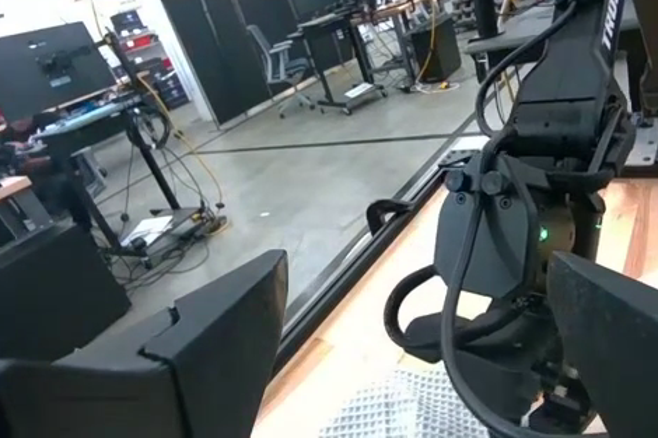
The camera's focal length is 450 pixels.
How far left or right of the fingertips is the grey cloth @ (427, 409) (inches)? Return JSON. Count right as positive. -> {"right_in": 1.4}
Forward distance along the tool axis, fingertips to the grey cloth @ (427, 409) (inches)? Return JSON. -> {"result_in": 9.4}
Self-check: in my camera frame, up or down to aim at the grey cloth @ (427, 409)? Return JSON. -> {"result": "down"}
